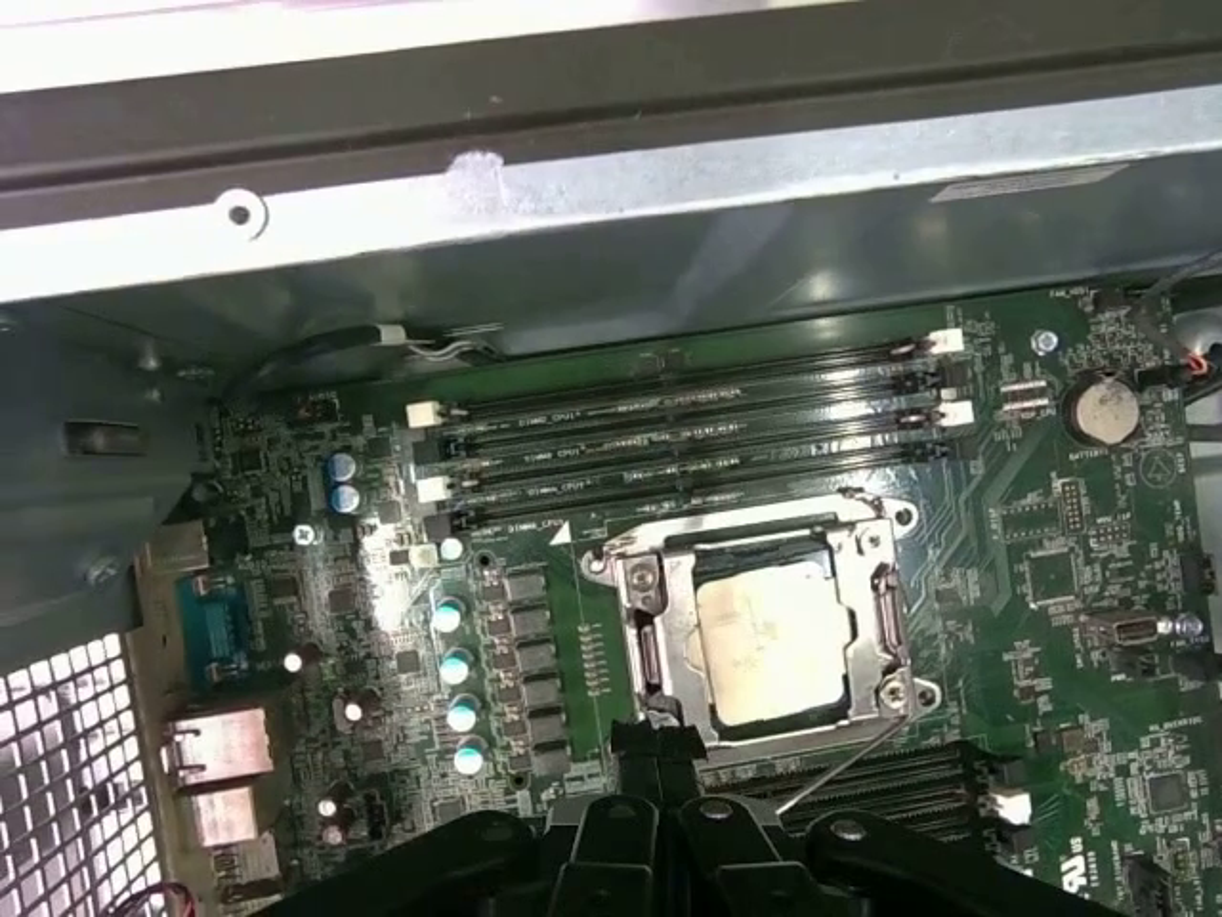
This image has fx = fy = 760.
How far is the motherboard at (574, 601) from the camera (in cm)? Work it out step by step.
True size: about 31.2 cm
Edge pixels: (180, 601), (1205, 601)
Apparent size = 1205 - 180 = 1025 px
Depth = focal length * true size / apparent size = 760 * 31.2 / 1025 = 23.1 cm
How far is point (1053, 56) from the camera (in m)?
0.076
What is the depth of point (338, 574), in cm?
22.3
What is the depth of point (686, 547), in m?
0.224
